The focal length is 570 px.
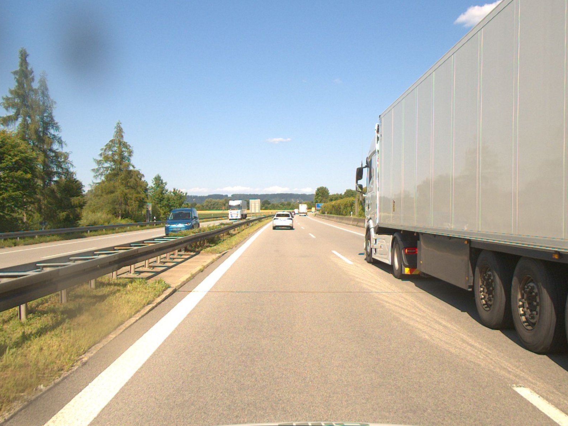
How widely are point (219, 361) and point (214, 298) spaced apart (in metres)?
4.20

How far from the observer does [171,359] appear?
19.4 ft

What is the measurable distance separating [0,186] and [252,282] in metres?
29.8

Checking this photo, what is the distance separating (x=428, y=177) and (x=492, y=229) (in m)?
3.26

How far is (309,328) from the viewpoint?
7.40m

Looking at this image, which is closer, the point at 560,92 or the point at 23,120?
the point at 560,92

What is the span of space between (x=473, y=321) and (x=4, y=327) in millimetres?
6118

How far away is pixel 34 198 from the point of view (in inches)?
1478

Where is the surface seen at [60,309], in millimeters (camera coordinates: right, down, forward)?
(-3047, 1250, 7887)

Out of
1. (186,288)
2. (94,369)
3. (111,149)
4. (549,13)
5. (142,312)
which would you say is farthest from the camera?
(111,149)

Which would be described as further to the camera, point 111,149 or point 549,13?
point 111,149

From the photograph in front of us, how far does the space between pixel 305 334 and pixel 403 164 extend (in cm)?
651

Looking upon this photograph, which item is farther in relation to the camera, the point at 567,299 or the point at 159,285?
the point at 159,285

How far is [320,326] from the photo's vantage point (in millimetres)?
7627

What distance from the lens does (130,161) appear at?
69817 millimetres

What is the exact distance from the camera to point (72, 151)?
4812 cm

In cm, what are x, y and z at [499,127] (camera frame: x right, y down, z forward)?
(272, -102, 716)

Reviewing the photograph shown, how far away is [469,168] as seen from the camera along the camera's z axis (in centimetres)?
826

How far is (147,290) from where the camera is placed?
32.7 feet

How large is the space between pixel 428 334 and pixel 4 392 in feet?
15.6

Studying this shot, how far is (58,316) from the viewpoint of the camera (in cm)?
759

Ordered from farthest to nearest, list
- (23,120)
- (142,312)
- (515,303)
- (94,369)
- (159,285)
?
(23,120) > (159,285) > (142,312) > (515,303) > (94,369)

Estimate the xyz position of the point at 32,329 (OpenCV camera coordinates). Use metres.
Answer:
(-2.93, 1.30, 6.73)
